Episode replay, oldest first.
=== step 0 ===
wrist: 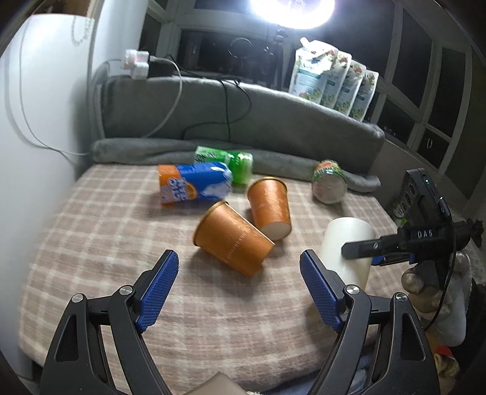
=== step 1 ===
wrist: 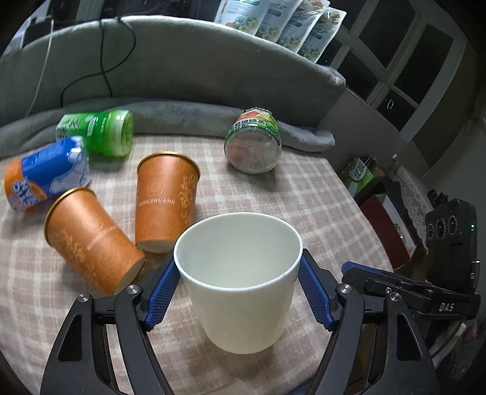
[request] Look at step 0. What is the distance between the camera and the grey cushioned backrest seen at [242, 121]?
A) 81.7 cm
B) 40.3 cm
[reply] B) 40.3 cm
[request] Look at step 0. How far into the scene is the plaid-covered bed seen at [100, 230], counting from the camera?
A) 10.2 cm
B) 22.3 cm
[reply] B) 22.3 cm
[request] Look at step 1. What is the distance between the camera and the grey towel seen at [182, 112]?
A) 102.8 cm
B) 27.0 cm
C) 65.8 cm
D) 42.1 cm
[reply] B) 27.0 cm
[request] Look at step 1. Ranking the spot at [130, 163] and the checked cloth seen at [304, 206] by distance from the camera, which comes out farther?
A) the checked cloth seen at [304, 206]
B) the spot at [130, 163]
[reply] A) the checked cloth seen at [304, 206]
